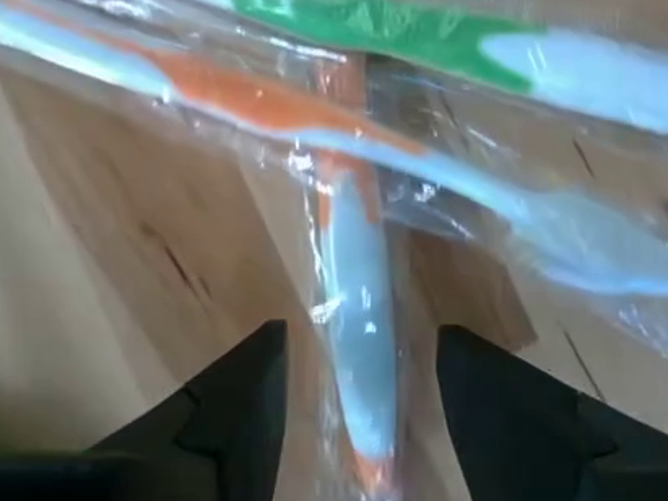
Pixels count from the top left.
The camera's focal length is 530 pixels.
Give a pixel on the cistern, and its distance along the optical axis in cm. I can't find the cistern in this picture.
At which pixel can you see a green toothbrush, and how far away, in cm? (444, 34), 10 cm
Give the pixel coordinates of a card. I'd need a view that shows the card, and this one doesn't.
